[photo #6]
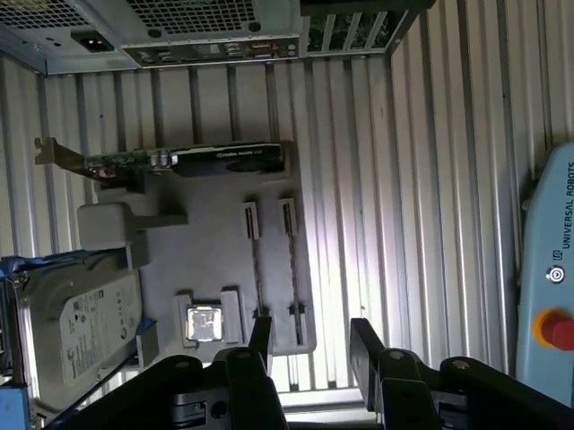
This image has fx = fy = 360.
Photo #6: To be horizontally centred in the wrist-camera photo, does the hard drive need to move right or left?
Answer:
Right
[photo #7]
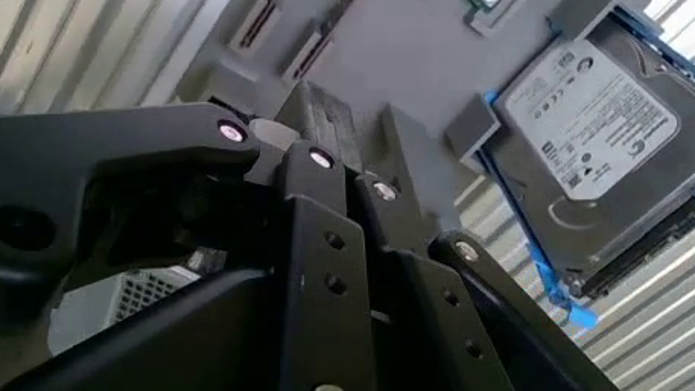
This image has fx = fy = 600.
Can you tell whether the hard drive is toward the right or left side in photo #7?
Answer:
Right
